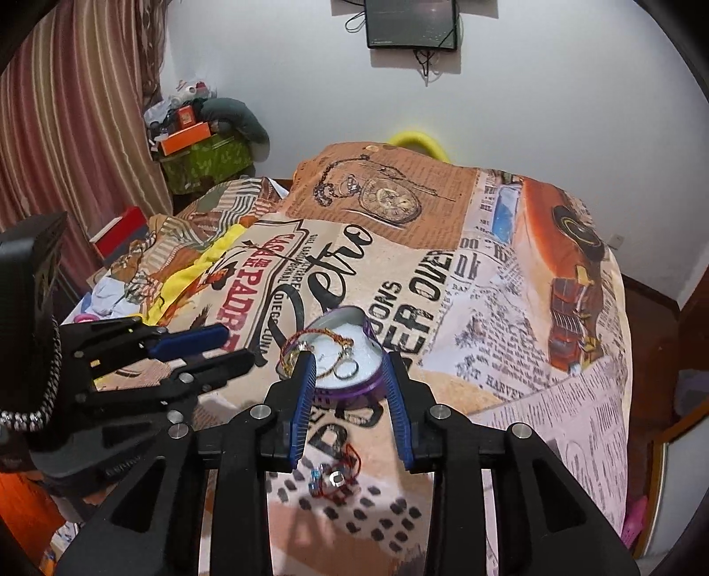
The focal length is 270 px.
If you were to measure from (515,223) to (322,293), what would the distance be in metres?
0.458

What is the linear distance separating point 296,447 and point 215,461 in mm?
26

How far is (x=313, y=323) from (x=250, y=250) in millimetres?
199

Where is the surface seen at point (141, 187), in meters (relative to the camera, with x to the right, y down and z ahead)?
(-1.299, -0.676, 1.289)

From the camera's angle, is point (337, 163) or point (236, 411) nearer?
point (236, 411)

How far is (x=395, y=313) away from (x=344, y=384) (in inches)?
4.47

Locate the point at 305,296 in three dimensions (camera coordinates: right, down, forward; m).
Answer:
(-0.048, 0.004, 0.323)

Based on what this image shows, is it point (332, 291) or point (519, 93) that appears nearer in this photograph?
point (332, 291)

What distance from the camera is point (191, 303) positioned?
0.349 meters

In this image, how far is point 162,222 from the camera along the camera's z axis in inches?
32.92

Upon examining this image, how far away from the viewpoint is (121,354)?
0.119 meters

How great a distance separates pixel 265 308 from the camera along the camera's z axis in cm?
32.3

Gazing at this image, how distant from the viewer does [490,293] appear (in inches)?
12.23

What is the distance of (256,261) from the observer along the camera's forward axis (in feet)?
1.212

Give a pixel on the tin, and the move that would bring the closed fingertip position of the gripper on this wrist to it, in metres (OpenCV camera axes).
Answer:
(348, 355), offset (0.002, 0.019, 0.111)

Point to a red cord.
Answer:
(335, 476)

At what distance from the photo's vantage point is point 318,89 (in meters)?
1.129

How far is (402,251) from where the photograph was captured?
1.334 ft

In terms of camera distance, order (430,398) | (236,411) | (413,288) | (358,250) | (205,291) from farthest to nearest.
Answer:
(358,250) → (205,291) → (413,288) → (236,411) → (430,398)
